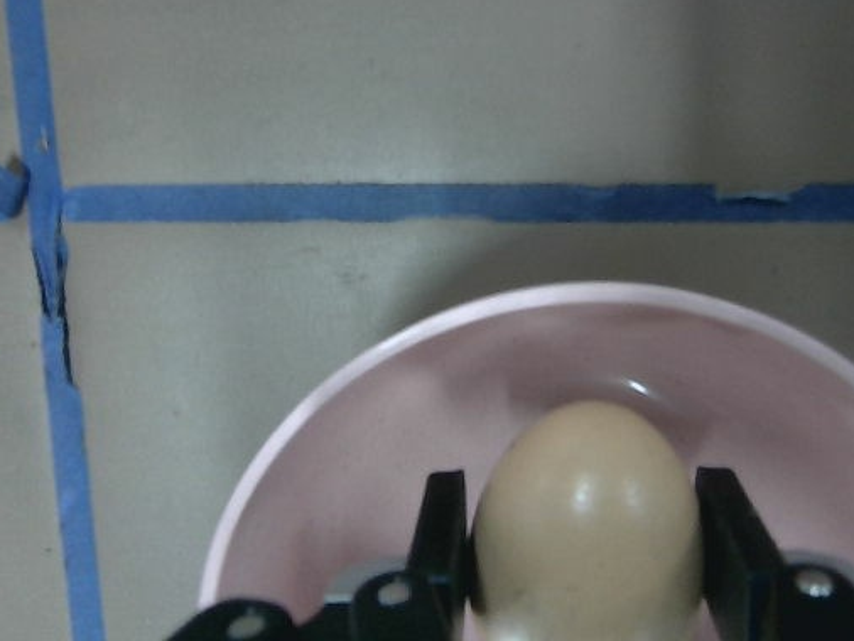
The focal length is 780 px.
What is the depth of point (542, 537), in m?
0.133
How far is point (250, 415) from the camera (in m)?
0.212
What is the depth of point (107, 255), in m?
0.207
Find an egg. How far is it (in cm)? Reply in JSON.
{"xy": [586, 527], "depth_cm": 13.3}
